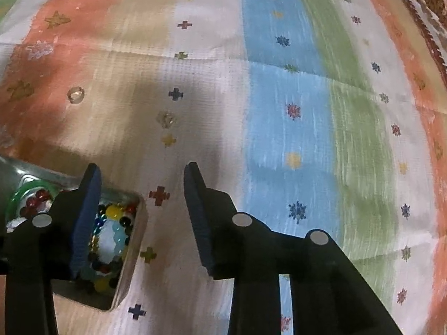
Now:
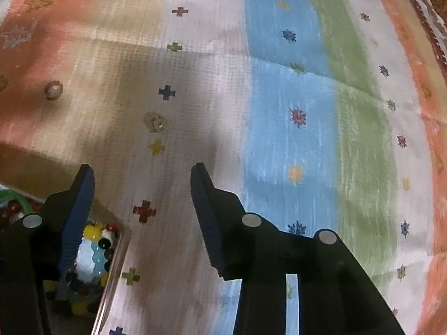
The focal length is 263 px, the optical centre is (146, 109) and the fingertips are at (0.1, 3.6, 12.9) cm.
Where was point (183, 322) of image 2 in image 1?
[197, 297]
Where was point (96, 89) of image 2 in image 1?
[114, 93]
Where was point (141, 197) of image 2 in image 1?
[156, 183]
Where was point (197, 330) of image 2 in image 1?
[211, 305]
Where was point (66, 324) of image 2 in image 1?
[88, 299]
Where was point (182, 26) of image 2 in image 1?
[187, 37]
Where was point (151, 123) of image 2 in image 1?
[163, 120]
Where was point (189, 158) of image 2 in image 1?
[197, 149]
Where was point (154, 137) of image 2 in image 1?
[166, 132]
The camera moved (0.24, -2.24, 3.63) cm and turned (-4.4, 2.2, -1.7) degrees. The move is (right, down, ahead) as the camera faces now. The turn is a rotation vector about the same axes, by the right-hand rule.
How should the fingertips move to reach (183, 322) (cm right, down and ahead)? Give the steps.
Same point in image 1: (197, 297)
Lens distortion: too large to triangulate
Depth: about 15.9 cm
Right of the camera: about 3.0 cm
Down from the camera: about 17.3 cm
Offset = (right, down, depth) - fingertips = (3.0, 17.3, 15.9) - (0.1, 3.6, 12.9) = (2.9, 13.7, 3.0) cm
Between the fingers? no
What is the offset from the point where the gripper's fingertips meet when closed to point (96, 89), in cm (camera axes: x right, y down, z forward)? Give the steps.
Same point in image 1: (114, 93)
Lens distortion: small
Corrected for the turn = (114, 93) rotated by (4.4, -2.2, 1.7) degrees = (104, 71)
Parallax in y = 71 - 89 = -18 px
Pixels from centre = 71 - 109 = -38 px
Depth = (focal length * move down - pixels from centre * move ahead) / parallax = (263 * (-2.24) - (-38) * 3.63) / (-18) = (-589.12 - (-137.94)) / (-18) = -451.18 / (-18) = 25.1 cm
Right of the camera = (x - centre x) * depth / focal length = (96 - 146) * 25.1 / 263 = -4.8 cm
Down from the camera = (y - centre y) * depth / focal length = (89 - 109) * 25.1 / 263 = -1.9 cm
Offset = (right, down, depth) - fingertips = (-4.8, -1.9, 25.1) - (0.1, 3.6, 12.9) = (-4.9, -5.5, 12.2) cm
Between the fingers? no
